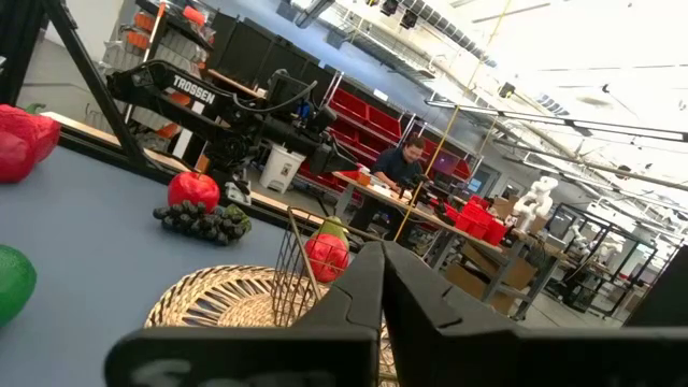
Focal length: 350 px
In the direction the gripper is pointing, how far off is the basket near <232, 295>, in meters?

0.26 meters

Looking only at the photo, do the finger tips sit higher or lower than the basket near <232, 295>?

higher

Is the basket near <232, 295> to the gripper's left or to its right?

left

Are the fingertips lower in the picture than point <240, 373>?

no

